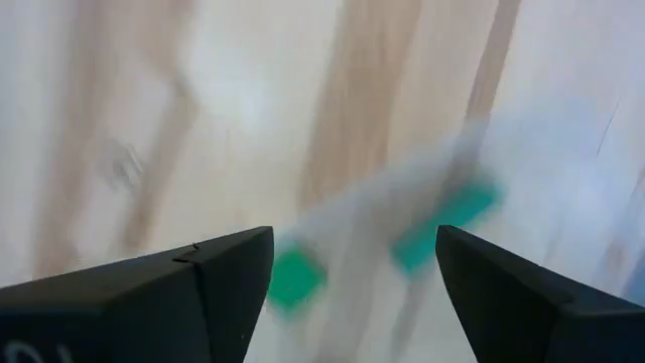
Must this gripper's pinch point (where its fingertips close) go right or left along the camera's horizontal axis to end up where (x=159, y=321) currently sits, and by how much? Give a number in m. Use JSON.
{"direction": "left", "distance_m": 0.035}

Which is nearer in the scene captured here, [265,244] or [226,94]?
[265,244]

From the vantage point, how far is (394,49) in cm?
19.6

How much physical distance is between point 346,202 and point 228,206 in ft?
0.252

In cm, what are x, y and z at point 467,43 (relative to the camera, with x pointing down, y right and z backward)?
(-8.5, 8.5, -19.5)

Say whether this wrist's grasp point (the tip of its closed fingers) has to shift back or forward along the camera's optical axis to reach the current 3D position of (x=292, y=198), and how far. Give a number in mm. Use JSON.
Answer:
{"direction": "forward", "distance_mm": 102}

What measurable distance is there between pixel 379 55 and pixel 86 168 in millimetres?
199

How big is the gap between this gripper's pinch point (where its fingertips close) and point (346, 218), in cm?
10.4

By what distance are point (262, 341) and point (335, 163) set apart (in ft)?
0.445

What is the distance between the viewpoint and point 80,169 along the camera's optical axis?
0.209 metres

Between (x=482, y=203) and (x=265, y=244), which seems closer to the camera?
(x=265, y=244)

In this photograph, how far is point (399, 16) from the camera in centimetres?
19.3

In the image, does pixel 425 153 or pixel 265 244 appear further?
pixel 425 153

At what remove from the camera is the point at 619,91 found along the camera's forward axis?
199 mm

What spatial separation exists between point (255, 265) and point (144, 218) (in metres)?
0.164

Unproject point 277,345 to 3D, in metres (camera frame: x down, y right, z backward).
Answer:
(0.114, -0.034, -0.230)

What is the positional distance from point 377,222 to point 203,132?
12.5cm

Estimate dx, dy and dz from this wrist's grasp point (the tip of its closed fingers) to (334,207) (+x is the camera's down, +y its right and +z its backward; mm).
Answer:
(-4, -5, -103)

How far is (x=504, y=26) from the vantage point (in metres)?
0.193

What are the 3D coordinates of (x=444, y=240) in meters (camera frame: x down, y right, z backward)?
(0.017, 0.037, -0.100)

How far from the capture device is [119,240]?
0.711ft

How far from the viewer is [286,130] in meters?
0.205

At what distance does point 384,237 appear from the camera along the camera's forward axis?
0.216 meters

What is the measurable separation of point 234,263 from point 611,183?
0.245 metres

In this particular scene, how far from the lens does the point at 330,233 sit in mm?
216
